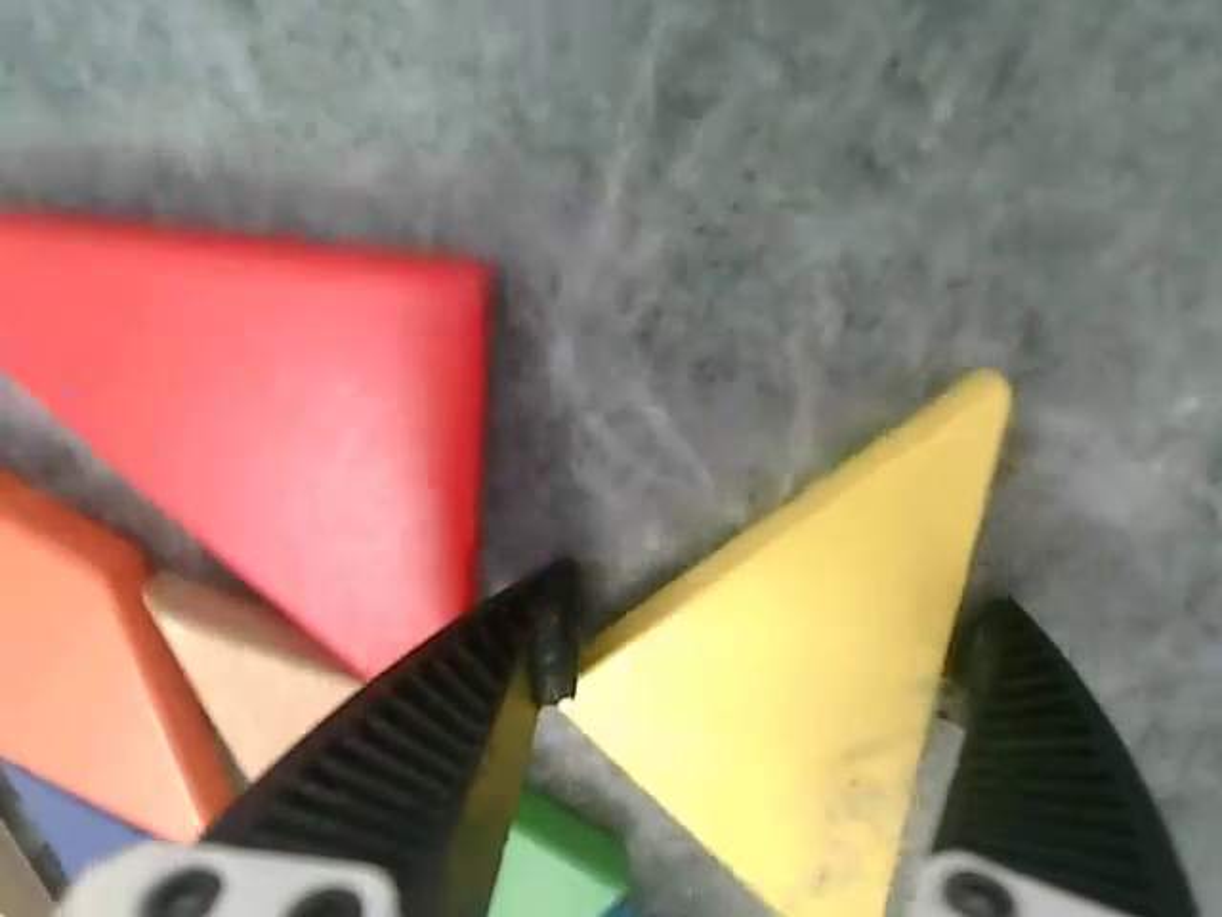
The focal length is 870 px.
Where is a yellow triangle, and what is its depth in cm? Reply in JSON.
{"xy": [841, 575], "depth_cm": 10.4}
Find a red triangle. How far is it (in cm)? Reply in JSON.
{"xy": [289, 423], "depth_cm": 9.7}
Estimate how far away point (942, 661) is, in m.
0.110
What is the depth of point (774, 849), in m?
0.124
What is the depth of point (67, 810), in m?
0.129
